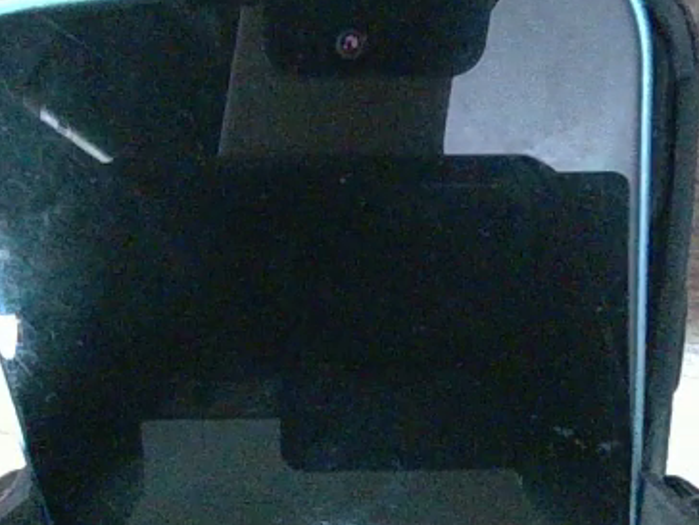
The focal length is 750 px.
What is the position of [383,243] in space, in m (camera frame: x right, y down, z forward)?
(0.004, -0.002, 0.084)

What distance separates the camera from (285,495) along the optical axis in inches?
3.74

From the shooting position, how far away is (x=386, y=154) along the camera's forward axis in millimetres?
81

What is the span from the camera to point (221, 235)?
0.085 m

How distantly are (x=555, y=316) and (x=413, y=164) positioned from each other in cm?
2.4

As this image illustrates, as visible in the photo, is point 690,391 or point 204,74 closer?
point 204,74

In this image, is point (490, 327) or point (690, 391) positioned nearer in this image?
point (490, 327)

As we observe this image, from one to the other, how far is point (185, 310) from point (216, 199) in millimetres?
14

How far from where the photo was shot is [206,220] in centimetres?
8.4

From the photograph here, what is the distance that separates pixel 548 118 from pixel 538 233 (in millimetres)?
13

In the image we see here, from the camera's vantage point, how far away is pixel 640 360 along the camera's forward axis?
0.277ft

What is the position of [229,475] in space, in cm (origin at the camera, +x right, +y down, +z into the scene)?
(-1.5, 2.7, 9.4)

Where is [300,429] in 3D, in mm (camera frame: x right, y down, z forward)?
(-6, 20, 92)

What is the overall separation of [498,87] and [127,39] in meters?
0.040

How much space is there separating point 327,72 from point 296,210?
15mm

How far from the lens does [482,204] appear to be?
8.2 cm

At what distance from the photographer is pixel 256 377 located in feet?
0.295

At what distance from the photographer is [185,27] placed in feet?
0.259

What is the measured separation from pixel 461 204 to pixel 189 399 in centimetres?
4.0

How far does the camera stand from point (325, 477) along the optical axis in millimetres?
94
